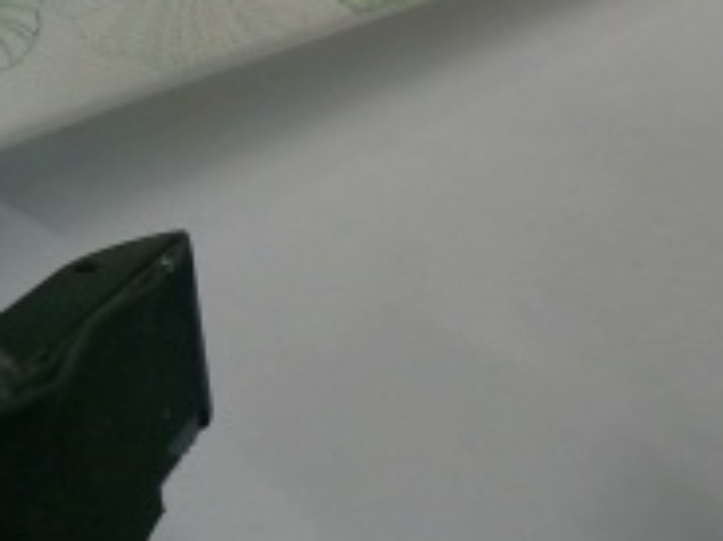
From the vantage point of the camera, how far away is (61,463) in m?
0.07

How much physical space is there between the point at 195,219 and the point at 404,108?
0.182ft

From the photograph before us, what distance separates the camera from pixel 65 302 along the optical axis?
3.27 inches

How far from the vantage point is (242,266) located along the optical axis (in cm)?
20.0

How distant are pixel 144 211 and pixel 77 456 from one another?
14.6 centimetres

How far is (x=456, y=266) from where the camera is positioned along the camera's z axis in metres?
0.18

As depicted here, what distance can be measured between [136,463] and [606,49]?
164 millimetres

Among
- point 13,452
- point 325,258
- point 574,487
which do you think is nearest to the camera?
point 13,452

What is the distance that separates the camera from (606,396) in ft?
0.53

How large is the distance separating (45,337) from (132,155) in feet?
0.51

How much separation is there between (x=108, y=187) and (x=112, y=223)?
0.01 metres

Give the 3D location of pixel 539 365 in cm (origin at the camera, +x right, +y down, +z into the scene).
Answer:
(3.5, 1.9, 16.7)

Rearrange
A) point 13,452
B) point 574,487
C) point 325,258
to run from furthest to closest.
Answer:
point 325,258 → point 574,487 → point 13,452

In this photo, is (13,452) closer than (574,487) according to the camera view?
Yes

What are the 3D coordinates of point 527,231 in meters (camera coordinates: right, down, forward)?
(0.036, -0.008, 0.182)

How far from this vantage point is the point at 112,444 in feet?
0.27

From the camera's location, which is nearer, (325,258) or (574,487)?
(574,487)

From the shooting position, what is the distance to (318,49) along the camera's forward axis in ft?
0.76

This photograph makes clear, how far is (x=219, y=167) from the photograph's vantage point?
0.22m

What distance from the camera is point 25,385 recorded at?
73 mm

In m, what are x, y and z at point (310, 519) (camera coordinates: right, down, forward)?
(-0.008, 0.045, 0.165)

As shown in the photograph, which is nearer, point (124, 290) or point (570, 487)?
point (124, 290)
